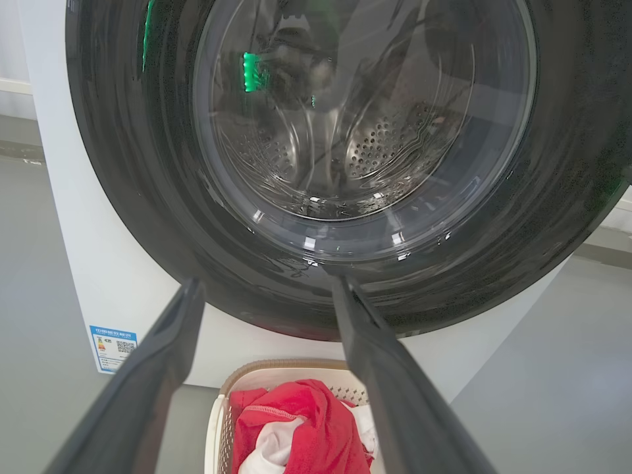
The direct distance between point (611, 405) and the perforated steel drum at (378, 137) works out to 77.6 cm.
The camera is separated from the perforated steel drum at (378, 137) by 32.5 cm.
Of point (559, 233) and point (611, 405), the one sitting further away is point (611, 405).
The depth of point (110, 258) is 35.0 cm.
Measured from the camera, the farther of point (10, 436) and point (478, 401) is point (478, 401).
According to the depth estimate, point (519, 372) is 70.6 cm from the camera.
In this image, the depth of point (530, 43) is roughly 25.3 cm.
